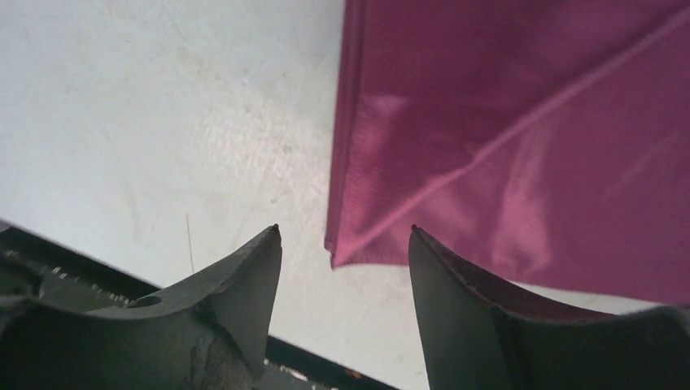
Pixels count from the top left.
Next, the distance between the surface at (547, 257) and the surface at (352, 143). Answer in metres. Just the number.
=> 0.137
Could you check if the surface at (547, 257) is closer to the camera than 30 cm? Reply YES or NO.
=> YES
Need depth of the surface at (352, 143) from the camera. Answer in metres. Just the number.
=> 0.193
